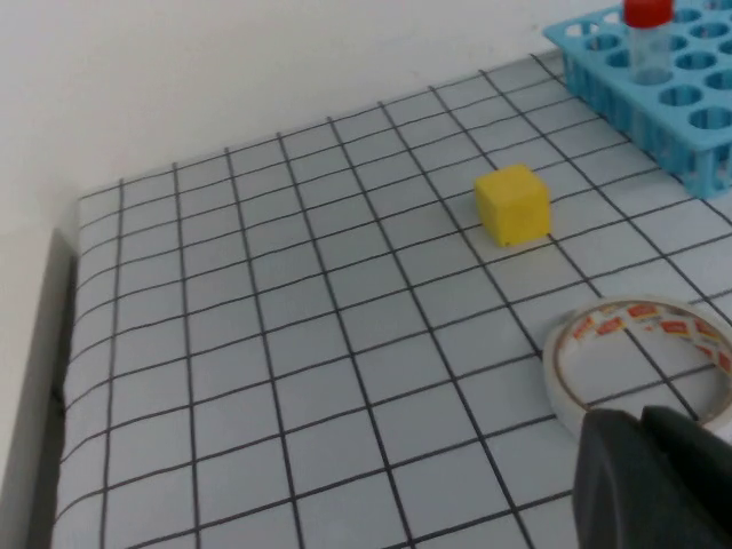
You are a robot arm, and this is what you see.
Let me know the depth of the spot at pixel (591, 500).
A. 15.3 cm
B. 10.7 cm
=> B. 10.7 cm
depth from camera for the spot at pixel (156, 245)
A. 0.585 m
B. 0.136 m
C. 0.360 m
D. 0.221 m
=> A. 0.585 m
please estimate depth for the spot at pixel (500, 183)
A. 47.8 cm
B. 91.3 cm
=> A. 47.8 cm
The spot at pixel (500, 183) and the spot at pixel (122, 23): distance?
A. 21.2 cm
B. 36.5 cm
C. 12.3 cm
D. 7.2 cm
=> B. 36.5 cm
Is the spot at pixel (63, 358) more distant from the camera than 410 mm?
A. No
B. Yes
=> B. Yes
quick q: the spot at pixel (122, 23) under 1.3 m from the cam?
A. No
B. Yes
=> B. Yes
